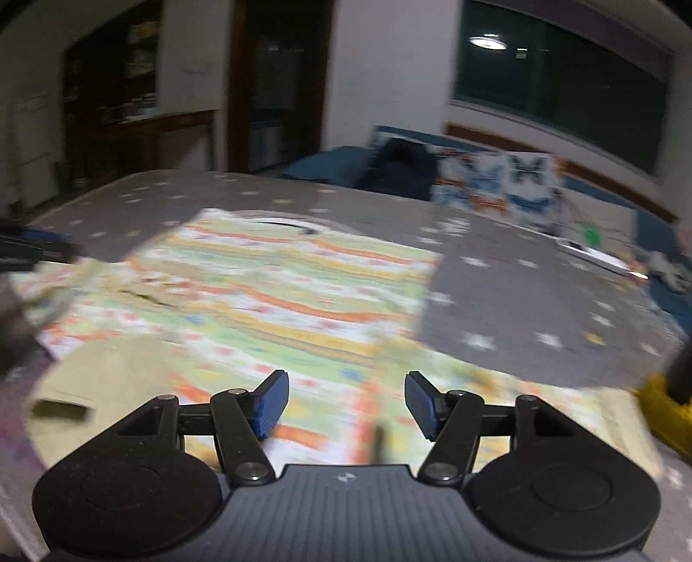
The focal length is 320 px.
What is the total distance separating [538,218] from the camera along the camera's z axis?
1.528 metres

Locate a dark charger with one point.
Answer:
[681, 376]

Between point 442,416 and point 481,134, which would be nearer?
point 442,416

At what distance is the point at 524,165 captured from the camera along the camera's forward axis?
1482mm

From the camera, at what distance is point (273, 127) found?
120.57 inches

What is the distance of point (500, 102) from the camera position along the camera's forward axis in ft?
6.605

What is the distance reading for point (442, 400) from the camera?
97mm

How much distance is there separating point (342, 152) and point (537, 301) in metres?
1.471

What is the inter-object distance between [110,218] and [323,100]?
187.2 cm

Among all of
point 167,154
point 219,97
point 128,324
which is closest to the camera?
point 128,324

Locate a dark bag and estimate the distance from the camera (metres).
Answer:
(403, 167), 1.320 metres

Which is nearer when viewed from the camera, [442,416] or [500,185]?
[442,416]

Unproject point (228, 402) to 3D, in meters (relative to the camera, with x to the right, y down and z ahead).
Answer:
(-0.035, 0.031, 0.087)

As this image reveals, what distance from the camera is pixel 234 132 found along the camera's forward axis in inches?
86.86

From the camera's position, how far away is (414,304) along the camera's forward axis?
0.944 ft

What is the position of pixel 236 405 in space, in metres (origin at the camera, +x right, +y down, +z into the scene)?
(-0.032, 0.031, 0.086)

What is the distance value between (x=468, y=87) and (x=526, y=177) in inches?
45.49

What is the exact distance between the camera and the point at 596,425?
0.177 meters

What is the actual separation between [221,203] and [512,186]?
1604 mm
